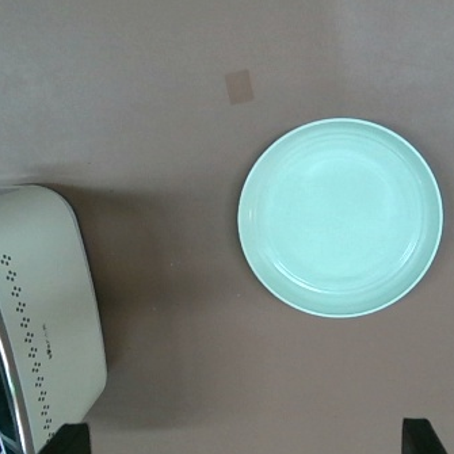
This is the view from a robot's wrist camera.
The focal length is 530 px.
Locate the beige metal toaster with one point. <35, 340>
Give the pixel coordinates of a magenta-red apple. I can't see the magenta-red apple here.
